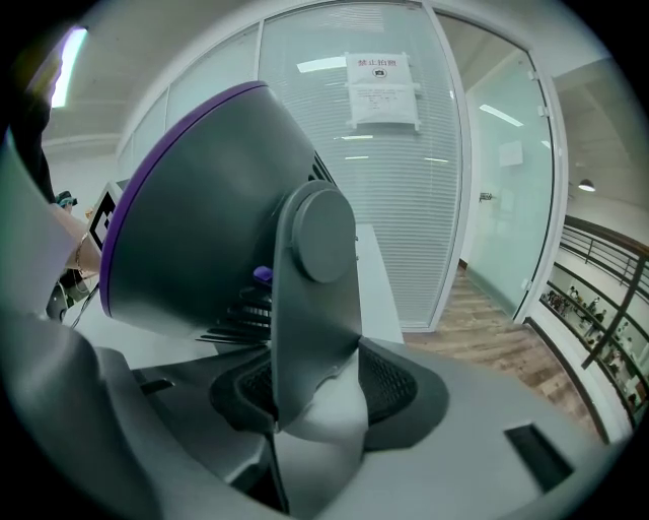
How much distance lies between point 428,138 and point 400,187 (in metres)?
0.299

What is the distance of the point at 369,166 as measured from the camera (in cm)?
66.0

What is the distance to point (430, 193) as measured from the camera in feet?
2.119

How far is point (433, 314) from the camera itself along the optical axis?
91.5 cm

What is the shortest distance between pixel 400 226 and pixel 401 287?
37.8 cm

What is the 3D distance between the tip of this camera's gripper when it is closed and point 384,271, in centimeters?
20.0

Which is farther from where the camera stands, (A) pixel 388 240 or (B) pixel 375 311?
(A) pixel 388 240

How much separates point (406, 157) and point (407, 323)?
1039mm

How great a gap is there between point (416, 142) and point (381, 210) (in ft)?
1.282

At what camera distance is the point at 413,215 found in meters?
0.711

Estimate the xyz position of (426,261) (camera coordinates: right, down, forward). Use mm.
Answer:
(581, -18, 789)

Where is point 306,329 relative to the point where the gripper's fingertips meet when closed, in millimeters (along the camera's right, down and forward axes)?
(-3, -19, -30)

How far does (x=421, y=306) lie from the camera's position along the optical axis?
912mm

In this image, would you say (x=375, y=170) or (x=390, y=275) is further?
(x=390, y=275)

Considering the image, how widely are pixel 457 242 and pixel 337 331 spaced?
94.7 cm

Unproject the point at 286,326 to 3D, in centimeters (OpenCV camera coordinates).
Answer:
(-1.8, 2.8, 6.6)

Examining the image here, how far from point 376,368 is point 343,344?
0.028 m

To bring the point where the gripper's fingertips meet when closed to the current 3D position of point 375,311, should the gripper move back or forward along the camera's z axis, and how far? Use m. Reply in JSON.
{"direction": "forward", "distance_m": 0.068}

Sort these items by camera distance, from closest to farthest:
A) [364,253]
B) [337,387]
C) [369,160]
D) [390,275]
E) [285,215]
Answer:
[285,215], [337,387], [364,253], [369,160], [390,275]

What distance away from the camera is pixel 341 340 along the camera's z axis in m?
0.100

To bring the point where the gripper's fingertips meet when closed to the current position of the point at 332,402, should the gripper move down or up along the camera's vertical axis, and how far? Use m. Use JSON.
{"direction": "down", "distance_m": 0.044}

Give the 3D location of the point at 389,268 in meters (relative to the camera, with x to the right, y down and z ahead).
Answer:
(0.375, 0.024, 0.852)

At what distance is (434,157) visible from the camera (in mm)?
570

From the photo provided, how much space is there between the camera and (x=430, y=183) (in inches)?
24.63

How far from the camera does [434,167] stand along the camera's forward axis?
1.931ft

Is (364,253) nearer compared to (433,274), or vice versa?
(364,253)

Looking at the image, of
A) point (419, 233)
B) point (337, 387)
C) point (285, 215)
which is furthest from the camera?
point (419, 233)
